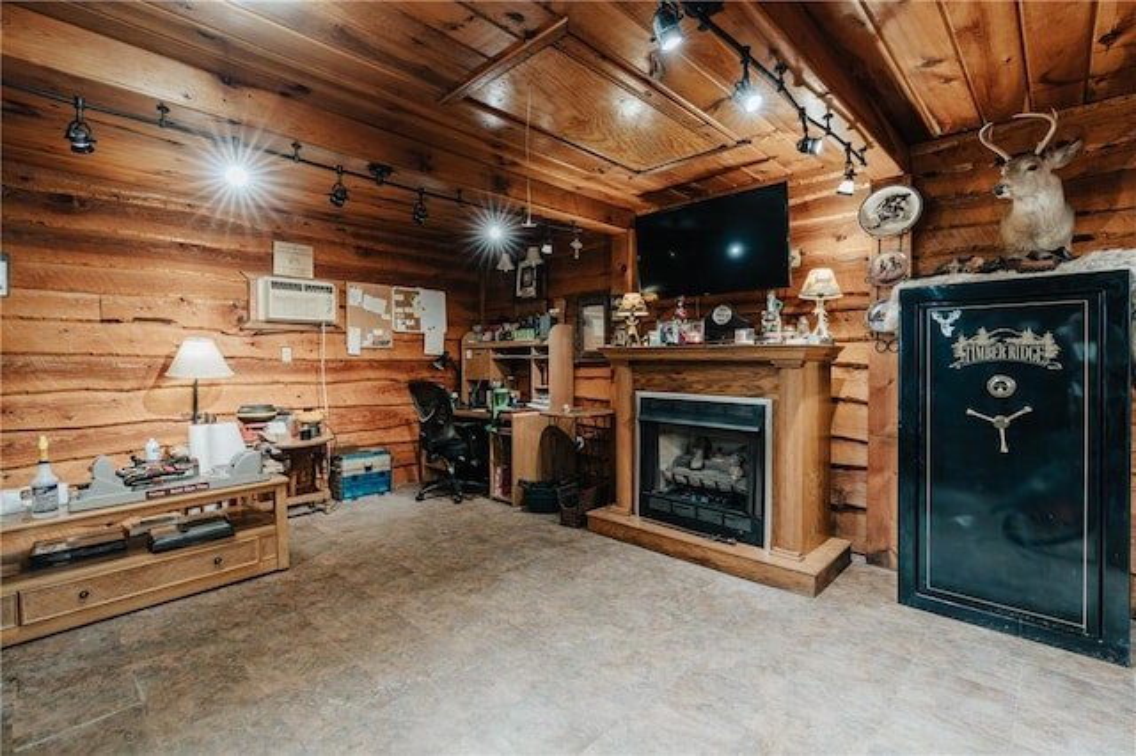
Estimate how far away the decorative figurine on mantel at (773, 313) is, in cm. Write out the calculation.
Endpoints: (772, 289), (771, 342)
True size ≈ 33.5 cm
Size in pixels = √((772 - 771)² + (342 - 289)²) = 53 px
Focal length ≈ 510 px
Depth = focal length × true size / size in pixels = 510 × 33.5 / 53 = 322.4 cm
